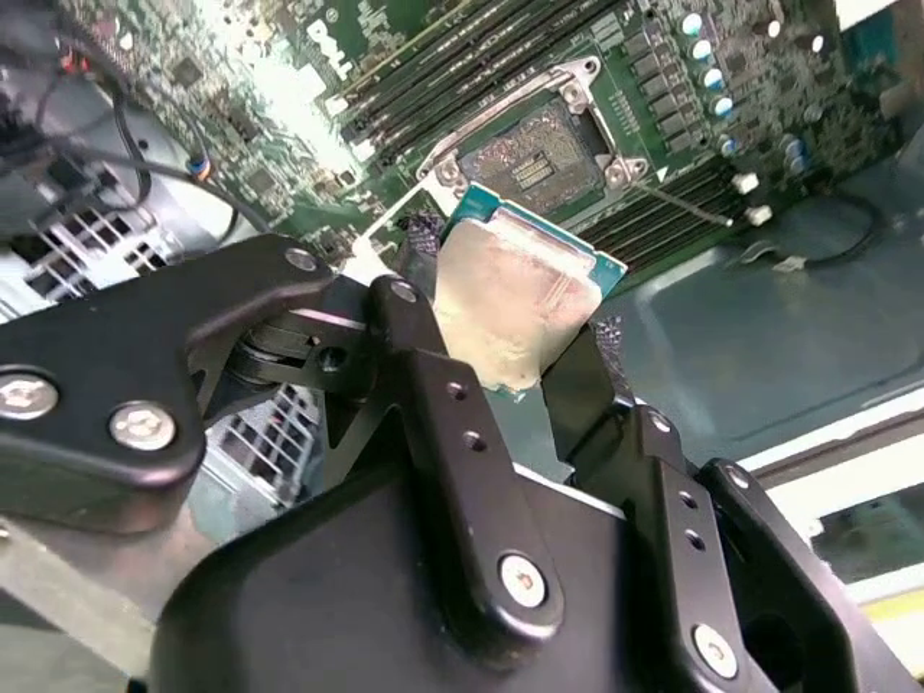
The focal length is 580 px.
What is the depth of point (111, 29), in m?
0.261
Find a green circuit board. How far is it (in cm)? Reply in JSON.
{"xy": [276, 65], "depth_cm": 26.8}
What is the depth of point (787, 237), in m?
0.286
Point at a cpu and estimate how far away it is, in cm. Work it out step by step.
Pixel: (519, 296)
Endpoints: (437, 258), (574, 336)
Apparent size = √((574 - 437)² + (336 - 258)²) = 158 px
True size ≈ 4.1 cm
Depth = focal length × true size / apparent size = 580 × 4.1 / 158 = 15.1 cm
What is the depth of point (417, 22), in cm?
25.7
